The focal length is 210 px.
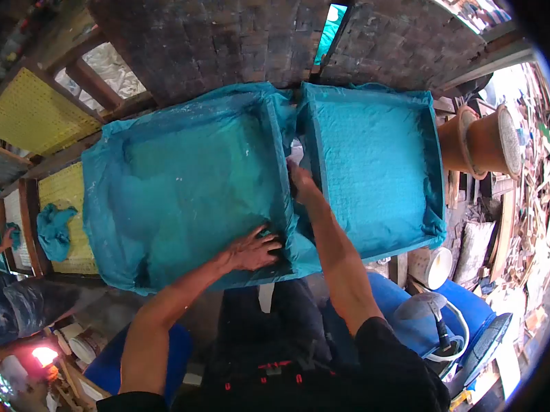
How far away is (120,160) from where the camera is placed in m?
0.495

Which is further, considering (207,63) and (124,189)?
(124,189)

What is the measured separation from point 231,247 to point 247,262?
59 mm

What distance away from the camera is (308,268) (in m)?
0.561

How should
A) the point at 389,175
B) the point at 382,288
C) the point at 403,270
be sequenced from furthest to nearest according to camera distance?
1. the point at 403,270
2. the point at 382,288
3. the point at 389,175

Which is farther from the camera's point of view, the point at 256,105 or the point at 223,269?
the point at 256,105

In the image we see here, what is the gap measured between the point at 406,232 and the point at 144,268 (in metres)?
0.889

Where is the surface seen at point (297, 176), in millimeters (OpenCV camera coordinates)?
(56, -74, 529)

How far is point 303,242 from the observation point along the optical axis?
0.555m

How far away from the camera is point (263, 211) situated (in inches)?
23.34

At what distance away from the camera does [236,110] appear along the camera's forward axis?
0.553m

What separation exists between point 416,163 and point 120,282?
3.574 feet

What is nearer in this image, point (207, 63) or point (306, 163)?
point (207, 63)

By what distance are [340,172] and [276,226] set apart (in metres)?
0.251

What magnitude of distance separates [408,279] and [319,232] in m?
1.469

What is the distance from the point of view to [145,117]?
459 millimetres

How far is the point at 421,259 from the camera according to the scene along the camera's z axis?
1238 mm

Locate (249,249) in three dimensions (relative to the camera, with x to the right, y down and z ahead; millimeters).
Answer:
(-65, 112, 535)

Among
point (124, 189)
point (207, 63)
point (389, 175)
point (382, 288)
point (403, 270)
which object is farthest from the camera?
point (403, 270)

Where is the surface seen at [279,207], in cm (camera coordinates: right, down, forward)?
(1.1, 0.5, 56.0)

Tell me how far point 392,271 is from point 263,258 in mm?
1241

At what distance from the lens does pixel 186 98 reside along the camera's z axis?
1.718ft

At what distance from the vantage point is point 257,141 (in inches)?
22.63
